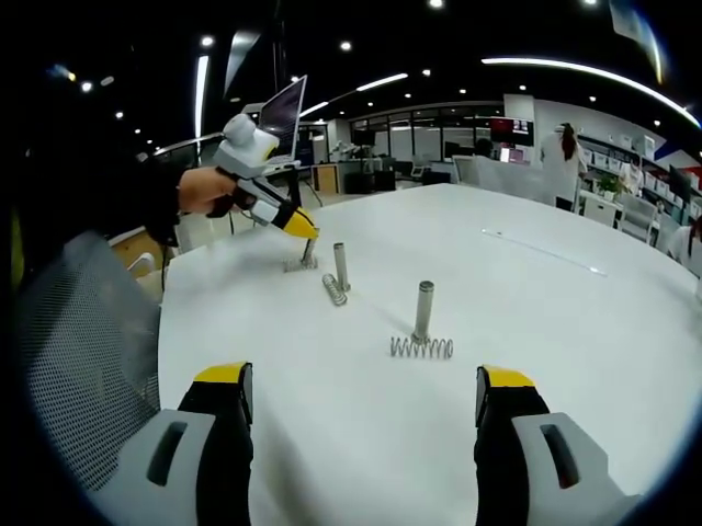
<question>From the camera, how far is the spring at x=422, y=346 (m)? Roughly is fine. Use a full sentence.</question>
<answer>Seen from the camera, the spring at x=422, y=346 lies at a depth of 0.19 metres.</answer>
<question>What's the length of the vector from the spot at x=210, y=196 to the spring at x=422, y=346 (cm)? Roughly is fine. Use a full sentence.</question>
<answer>In the real scene, the spot at x=210, y=196 and the spring at x=422, y=346 are separated by 31 centimetres, point to point.</answer>
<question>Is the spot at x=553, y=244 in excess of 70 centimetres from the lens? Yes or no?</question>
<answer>no</answer>
